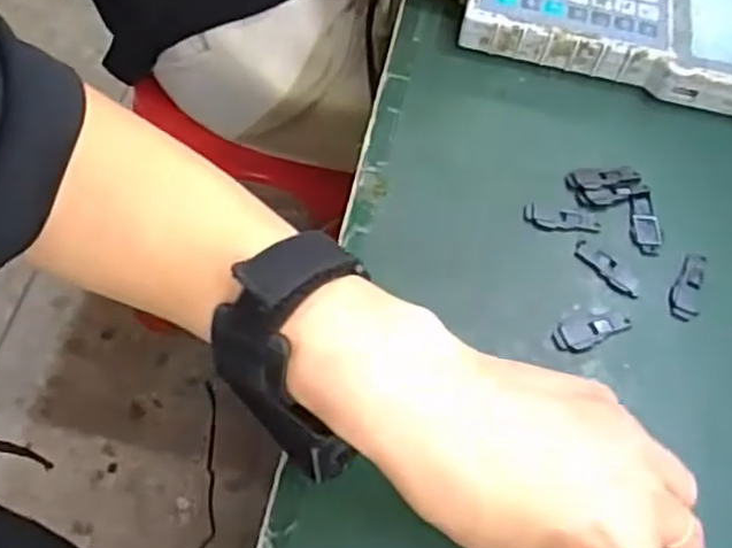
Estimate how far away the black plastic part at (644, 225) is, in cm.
41.9
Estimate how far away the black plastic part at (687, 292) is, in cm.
39.8
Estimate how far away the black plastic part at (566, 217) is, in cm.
41.5
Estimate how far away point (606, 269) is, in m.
0.398
